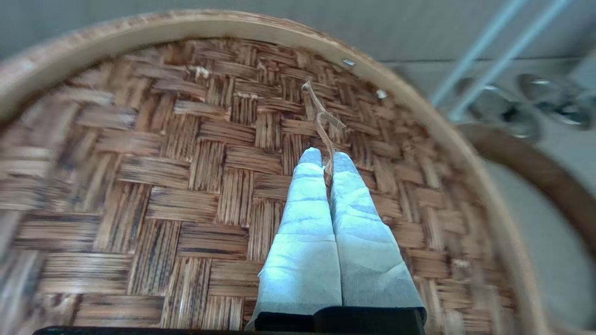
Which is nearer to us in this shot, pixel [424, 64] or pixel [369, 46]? pixel [369, 46]
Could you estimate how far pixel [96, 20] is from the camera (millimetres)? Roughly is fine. 465
